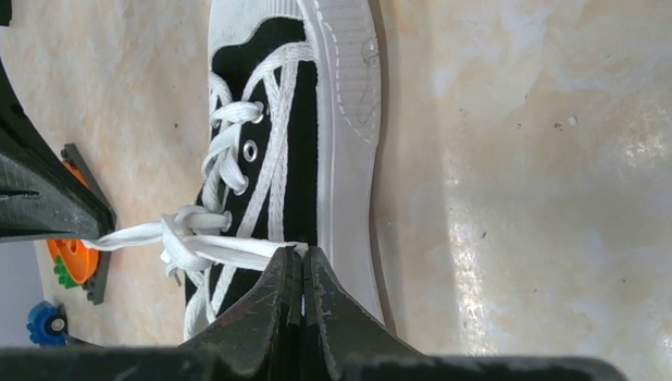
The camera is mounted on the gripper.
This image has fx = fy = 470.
Question: Which sits further from the lens, point [321, 50] or point [602, 26]?
Answer: point [321, 50]

Question: Say how far point [321, 50] is from point [50, 110]. [inches] Just the number.
Answer: 20.3

Question: Tell me how far into the scene point [661, 359] sits, measured from the camera. [inches] Just the number.
Answer: 5.9

Question: Which is the closer of the two, point [463, 59] or point [668, 53]?
Answer: point [668, 53]

Question: Distance of point [668, 157] relative to point [661, 359] (inches)? Just the number.
Answer: 2.5

